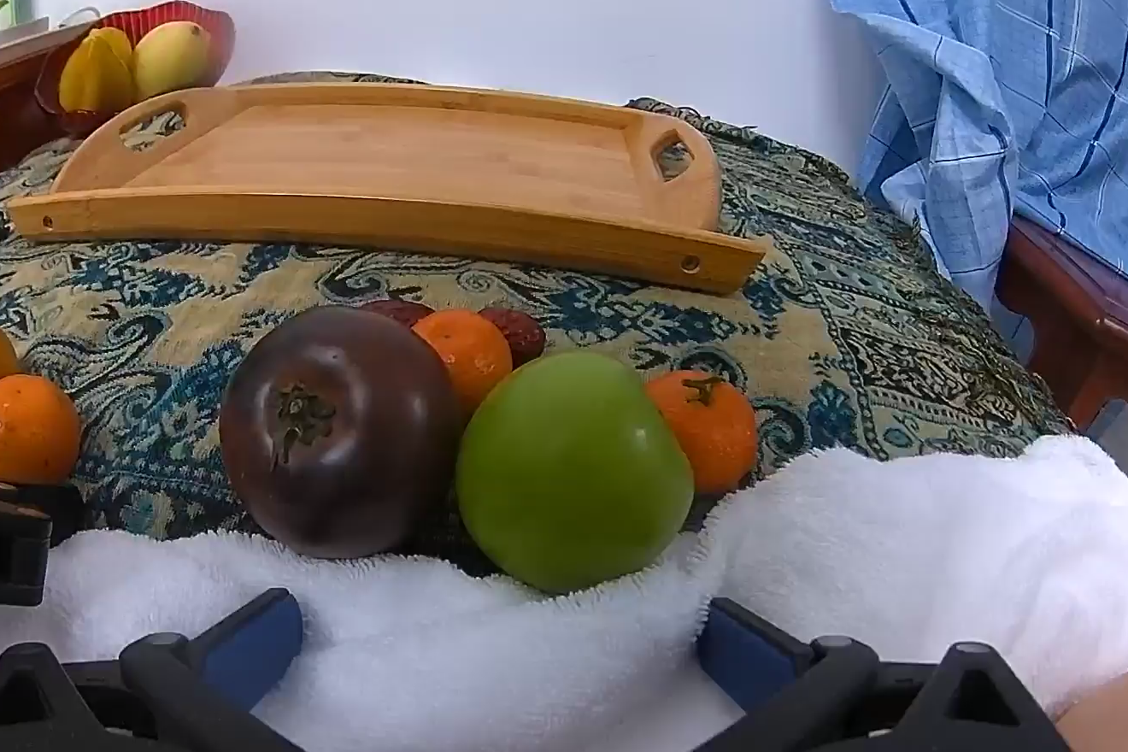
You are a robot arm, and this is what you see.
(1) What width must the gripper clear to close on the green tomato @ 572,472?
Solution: approx. 52 millimetres
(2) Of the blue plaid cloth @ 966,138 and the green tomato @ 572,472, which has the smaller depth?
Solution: the green tomato
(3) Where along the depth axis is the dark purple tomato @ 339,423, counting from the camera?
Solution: approx. 144 millimetres
